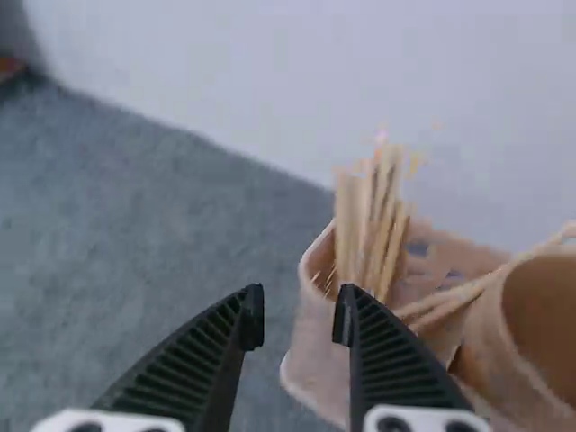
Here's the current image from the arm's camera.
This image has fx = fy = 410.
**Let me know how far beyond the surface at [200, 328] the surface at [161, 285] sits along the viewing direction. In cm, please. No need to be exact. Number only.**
29

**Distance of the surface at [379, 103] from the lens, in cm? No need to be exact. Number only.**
39

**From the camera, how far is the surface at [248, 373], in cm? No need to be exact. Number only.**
34

